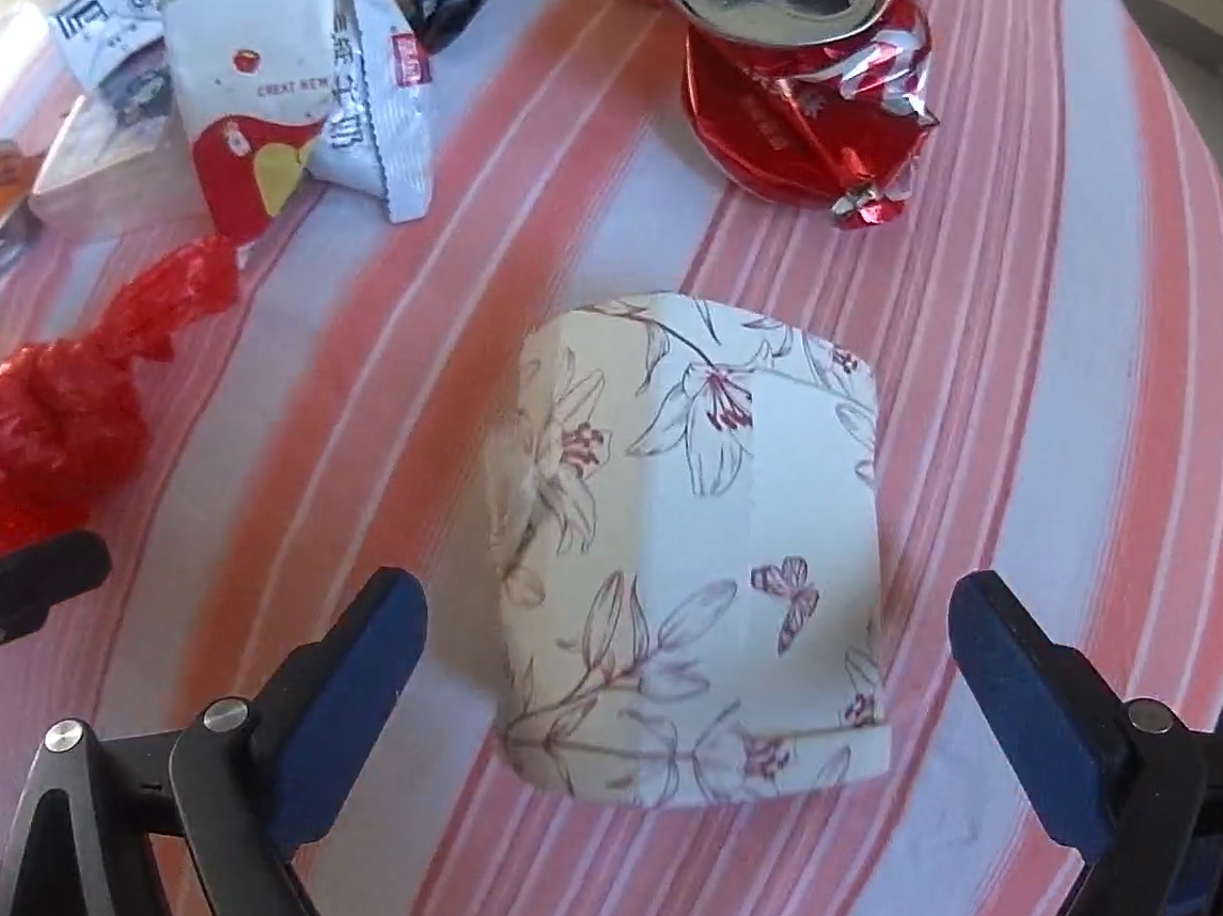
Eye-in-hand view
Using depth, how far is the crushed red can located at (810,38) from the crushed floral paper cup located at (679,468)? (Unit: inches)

4 inches.

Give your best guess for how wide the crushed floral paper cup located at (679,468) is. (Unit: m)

0.06 meters.

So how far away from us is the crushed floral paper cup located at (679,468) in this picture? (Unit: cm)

10 centimeters.

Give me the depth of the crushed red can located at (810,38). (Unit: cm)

12 centimeters.

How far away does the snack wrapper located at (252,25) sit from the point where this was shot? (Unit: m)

0.11 meters.

